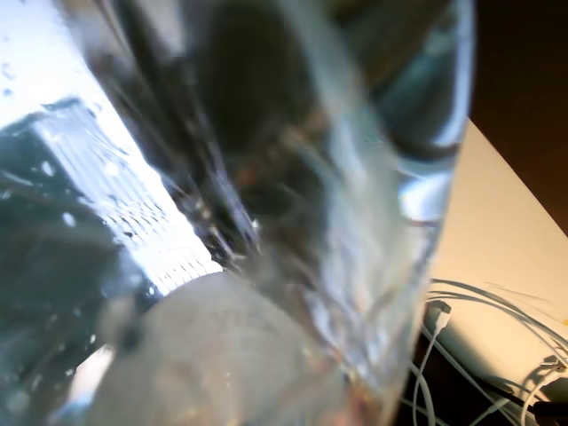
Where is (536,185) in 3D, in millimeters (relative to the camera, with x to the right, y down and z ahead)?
(138, -25, 177)

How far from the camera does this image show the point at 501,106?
17.2 centimetres

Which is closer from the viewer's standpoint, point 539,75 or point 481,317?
point 539,75

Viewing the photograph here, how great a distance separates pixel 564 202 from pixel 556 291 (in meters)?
0.056

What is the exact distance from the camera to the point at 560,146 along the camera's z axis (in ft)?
0.530

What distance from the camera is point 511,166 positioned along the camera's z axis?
182 millimetres

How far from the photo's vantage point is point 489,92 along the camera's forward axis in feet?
0.566

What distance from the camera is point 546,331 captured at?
8.47 inches

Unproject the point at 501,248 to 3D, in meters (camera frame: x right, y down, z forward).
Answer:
(0.138, 0.009, 0.205)

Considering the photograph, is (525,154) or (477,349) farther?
(477,349)

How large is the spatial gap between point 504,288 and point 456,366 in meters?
0.126

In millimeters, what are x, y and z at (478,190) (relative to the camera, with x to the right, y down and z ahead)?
(120, -25, 196)

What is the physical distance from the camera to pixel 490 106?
176 millimetres

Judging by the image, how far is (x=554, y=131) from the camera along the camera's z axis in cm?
16.0

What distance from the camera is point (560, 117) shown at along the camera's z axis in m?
0.156

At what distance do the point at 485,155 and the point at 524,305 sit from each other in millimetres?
105

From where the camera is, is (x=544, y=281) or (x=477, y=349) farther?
(x=477, y=349)

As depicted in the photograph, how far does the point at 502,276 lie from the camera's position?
0.216 m

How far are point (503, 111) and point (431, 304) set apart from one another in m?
0.169

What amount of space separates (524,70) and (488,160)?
45 millimetres
